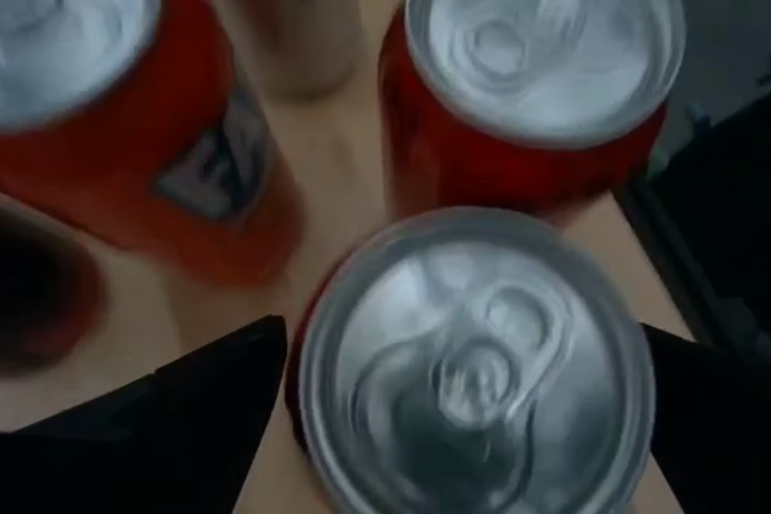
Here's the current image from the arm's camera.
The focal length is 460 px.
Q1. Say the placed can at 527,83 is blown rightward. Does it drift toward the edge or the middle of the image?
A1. the edge

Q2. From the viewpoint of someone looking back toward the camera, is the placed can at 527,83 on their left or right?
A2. left

